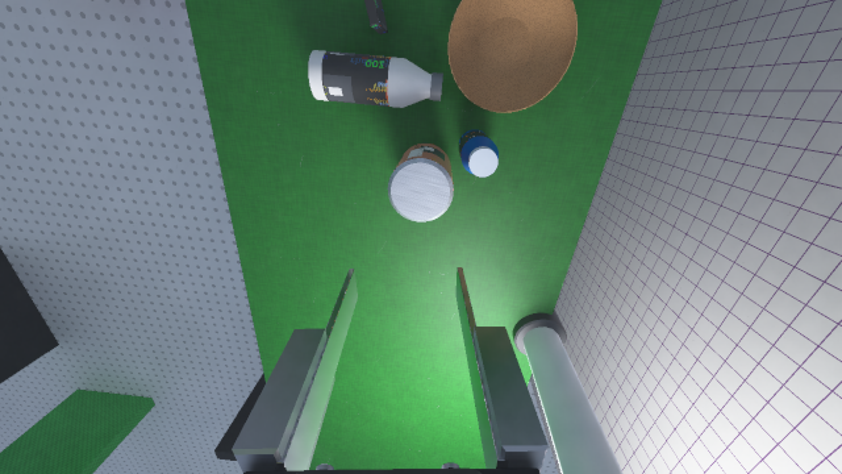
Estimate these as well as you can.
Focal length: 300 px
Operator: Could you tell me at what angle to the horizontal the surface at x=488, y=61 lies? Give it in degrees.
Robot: 0
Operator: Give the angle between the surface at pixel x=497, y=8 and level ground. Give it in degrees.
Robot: 32
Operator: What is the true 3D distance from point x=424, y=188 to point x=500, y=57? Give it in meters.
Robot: 0.19
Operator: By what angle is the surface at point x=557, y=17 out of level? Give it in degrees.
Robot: 47
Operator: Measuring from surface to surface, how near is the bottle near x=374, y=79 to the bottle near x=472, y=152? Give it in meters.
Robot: 0.05
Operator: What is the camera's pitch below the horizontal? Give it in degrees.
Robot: 64
